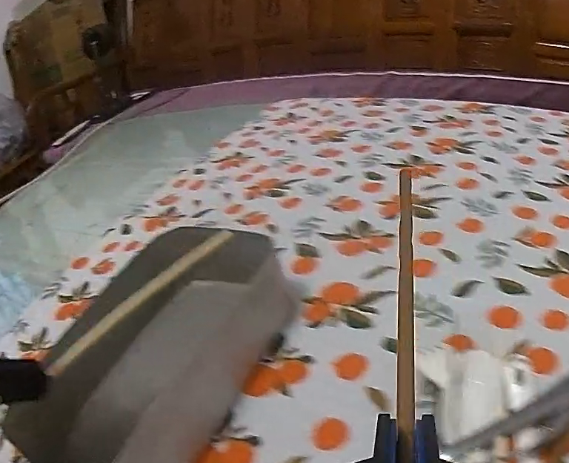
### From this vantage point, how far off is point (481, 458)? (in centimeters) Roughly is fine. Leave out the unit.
19

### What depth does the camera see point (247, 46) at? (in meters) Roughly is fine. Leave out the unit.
1.58

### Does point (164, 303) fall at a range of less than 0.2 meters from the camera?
Nope.

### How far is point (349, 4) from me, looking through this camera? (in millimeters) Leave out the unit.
1315

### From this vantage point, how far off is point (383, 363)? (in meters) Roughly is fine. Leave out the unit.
0.26

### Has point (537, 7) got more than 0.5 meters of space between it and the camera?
Yep.

